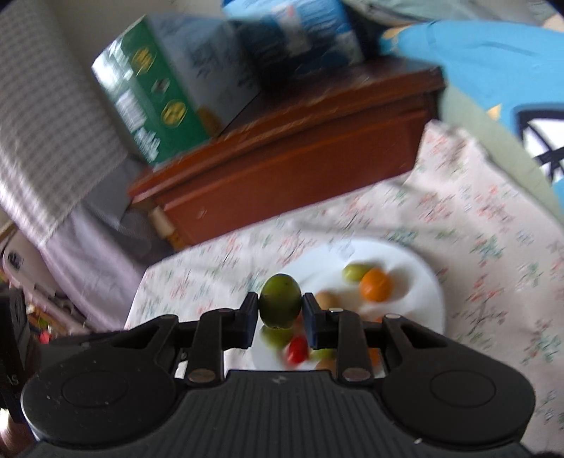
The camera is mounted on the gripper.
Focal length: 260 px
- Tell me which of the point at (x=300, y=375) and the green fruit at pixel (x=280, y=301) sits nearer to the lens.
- The point at (x=300, y=375)
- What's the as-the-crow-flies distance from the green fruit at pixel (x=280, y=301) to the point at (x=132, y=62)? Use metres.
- Roughly 0.327 m
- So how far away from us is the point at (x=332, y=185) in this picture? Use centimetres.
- Roughly 36.8 cm
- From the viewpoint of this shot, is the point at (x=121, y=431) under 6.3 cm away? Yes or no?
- Yes
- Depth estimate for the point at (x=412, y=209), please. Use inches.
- Roughly 12.2 in
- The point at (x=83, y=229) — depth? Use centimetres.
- Roughly 48.8 cm
